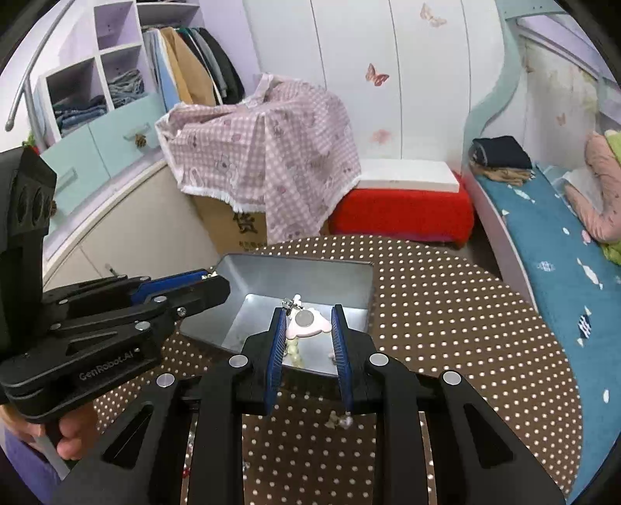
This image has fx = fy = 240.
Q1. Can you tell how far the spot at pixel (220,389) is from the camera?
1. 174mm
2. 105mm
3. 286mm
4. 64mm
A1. 4

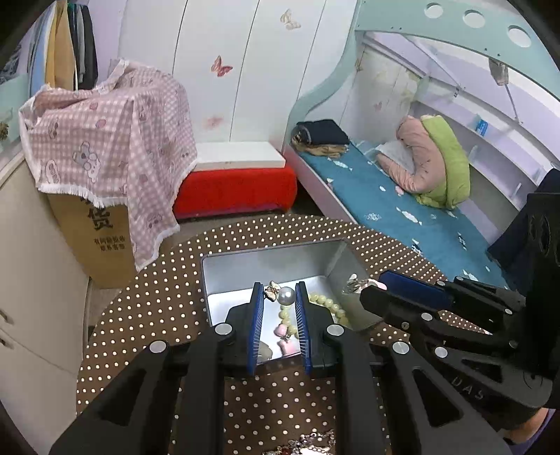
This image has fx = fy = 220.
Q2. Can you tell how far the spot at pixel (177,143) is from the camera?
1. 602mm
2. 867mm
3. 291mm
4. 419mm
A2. 2

